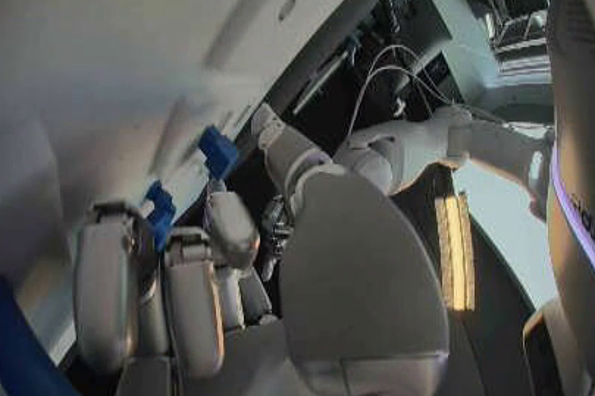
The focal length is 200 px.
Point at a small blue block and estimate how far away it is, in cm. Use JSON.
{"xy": [221, 153], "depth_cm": 12.6}
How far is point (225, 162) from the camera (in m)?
0.127
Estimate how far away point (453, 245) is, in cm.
55.3
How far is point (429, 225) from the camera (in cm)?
174.5
